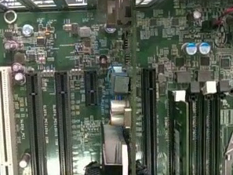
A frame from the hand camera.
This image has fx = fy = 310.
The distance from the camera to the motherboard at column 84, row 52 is 21.9 cm.
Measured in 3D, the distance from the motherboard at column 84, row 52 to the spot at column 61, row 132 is 6.0 cm.
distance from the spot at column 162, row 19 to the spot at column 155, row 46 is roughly 2.0 cm
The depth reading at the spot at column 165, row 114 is 22.8 cm.
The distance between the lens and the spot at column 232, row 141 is 23.6 cm.
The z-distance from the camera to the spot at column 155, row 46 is 22.3 cm.
